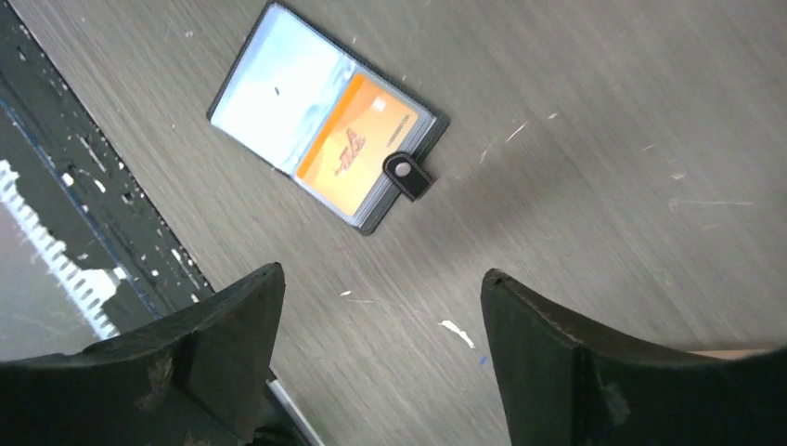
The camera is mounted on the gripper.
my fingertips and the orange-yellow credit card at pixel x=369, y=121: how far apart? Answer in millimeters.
155 mm away.
